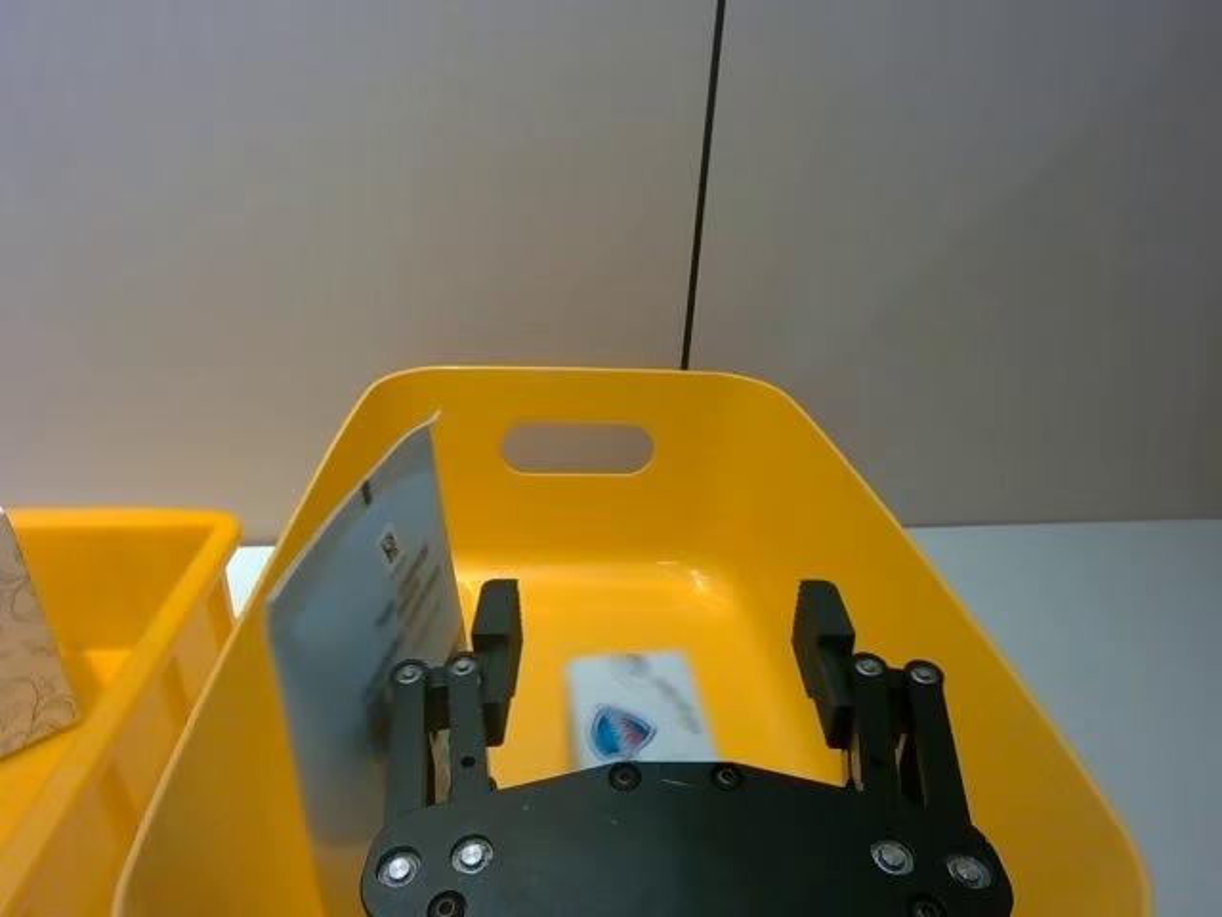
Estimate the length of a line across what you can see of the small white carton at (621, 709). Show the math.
Physical size ~ 5.4 cm
Edge pixels: (571, 712), (701, 705)
Size in pixels = sqrt((701 - 571)**2 + (712 - 705)**2) = 130 px
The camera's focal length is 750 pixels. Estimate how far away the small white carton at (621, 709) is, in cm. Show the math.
Distance from the camera = focal length * physical size / size in pixels = 750 * 5.4 / 130 = 31.2 cm
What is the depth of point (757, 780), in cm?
11.9
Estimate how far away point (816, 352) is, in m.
0.42
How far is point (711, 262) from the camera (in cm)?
39.1
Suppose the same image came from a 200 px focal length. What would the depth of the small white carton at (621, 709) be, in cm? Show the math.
Distance from the camera = focal length * physical size / size in pixels = 200 * 5.4 / 130 = 8.3 cm
